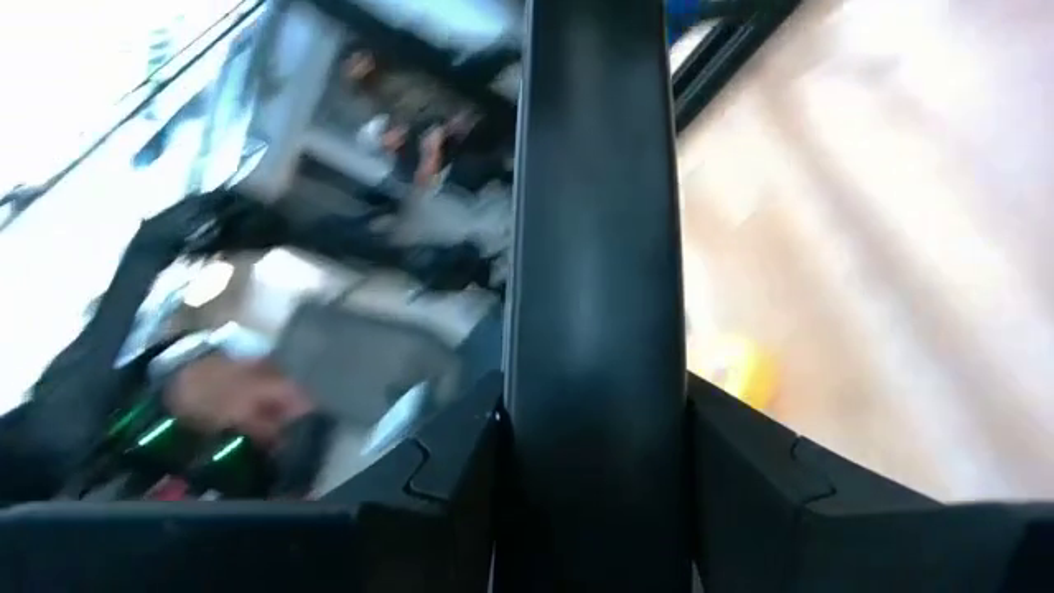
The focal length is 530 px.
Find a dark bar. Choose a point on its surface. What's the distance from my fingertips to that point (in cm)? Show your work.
Where the fingertips would meet: pixel (579, 390), depth ≈ 10.9 cm
Dark bar: pixel (595, 519), depth ≈ 7.8 cm
Forward = object depth - fingertip depth = 7.8 - 10.9 = -3.1 cm
Right of the fingertips ≈ -0.1 cm
Down from the fingertips ≈ 1.4 cm
Total distance = √(forward² + right² + down²) = √((-3.1)² + (-0.1)² + 1.4²) = 3.4 cm
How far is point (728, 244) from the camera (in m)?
0.444
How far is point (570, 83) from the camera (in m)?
0.099
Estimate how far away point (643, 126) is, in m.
0.095
